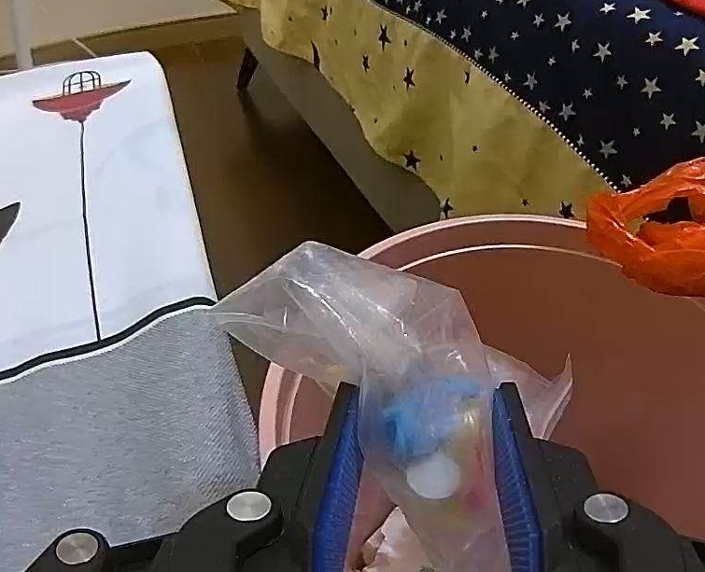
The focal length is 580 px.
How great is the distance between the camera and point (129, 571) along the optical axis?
0.071 meters

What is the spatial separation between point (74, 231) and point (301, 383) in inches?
5.64

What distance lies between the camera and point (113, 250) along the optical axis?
256mm

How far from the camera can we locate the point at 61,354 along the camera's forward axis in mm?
213

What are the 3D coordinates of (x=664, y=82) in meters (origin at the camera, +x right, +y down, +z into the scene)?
(0.160, -0.106, 0.254)

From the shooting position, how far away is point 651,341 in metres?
0.290

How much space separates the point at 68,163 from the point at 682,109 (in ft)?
1.138

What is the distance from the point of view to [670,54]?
24.8 centimetres

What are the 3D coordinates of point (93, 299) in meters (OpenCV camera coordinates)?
(-0.113, 0.007, 0.234)

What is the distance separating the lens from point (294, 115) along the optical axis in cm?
114.7

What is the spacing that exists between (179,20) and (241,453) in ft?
4.844

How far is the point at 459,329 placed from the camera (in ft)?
0.419

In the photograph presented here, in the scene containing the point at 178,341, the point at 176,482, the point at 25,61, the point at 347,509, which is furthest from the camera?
the point at 25,61

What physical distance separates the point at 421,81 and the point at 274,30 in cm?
38.0

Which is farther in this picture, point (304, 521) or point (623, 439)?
point (623, 439)

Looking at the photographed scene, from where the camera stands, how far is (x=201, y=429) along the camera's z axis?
7.34 inches

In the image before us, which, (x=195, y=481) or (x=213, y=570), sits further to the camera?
(x=195, y=481)

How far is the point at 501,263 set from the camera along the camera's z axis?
0.298 m

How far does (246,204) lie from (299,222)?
9.9 centimetres

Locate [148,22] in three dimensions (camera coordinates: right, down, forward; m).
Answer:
(-0.557, -0.677, 1.340)

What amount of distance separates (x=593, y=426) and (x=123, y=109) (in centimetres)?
37.8

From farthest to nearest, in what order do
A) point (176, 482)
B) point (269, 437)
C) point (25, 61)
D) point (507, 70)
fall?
1. point (25, 61)
2. point (507, 70)
3. point (269, 437)
4. point (176, 482)

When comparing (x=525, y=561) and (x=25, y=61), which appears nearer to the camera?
(x=525, y=561)
